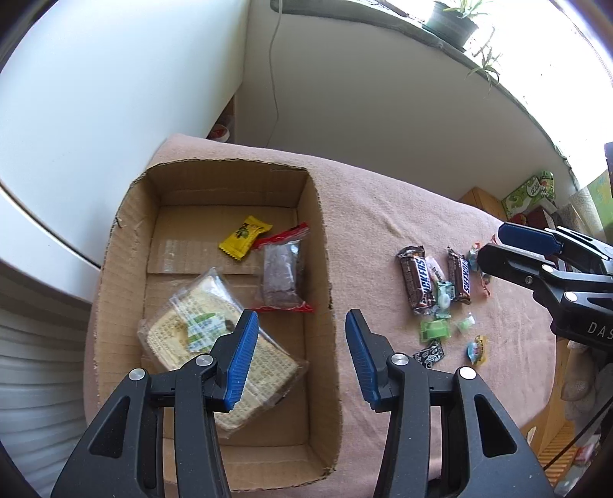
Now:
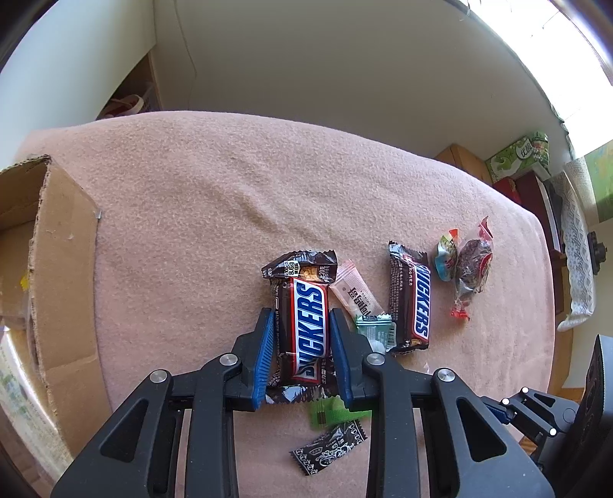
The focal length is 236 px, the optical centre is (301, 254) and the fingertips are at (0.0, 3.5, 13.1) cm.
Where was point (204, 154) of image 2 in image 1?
[360, 192]
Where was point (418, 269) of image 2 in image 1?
[462, 260]
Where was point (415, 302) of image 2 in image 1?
[462, 275]
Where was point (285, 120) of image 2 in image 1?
[391, 178]
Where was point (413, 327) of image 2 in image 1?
[462, 287]
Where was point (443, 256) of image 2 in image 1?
[473, 256]
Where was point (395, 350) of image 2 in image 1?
[454, 299]
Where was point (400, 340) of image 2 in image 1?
[457, 294]
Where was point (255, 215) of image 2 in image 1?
[390, 228]
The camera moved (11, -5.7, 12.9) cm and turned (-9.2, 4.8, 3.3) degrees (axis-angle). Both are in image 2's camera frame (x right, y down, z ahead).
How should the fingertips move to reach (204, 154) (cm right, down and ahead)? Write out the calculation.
Same point in image 1: (360, 192)
Lens distortion: too large to triangulate
Depth ≈ 14.0 cm
Right of the camera ≈ -6.7 cm
Down from the camera ≈ -6.8 cm
Offset = (right, down, depth) − fingertips = (-6.7, -6.8, 14.0) − (0.0, 3.5, 13.1) = (-6.7, -10.3, 0.9) cm
Between the fingers? no
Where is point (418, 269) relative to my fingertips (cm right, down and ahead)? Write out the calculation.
Same point in image 1: (462, 260)
Lens distortion: large, but it has little effect on this depth
With the camera's turn undone = (462, 260) rotated by (9.2, -4.8, -3.3) degrees = (435, 214)
Disparity in y = 214 − 269 = -55 px
Pixels from centre = 214 − 254 = -40 px
Depth = (focal length × move down − pixels from centre × move ahead) ÷ disparity = (236 × (-5.7) − (-40) × 12.9) ÷ (-55) = (-1345.2 − (-516)) ÷ (-55) = -829.2 ÷ (-55) = 15.1 cm
Right of the camera ≈ 8.2 cm
Down from the camera ≈ 1.1 cm
Offset = (right, down, depth) − fingertips = (8.2, 1.1, 15.1) − (0.0, 3.5, 13.1) = (8.2, -2.4, 2.0) cm
Between the fingers? no
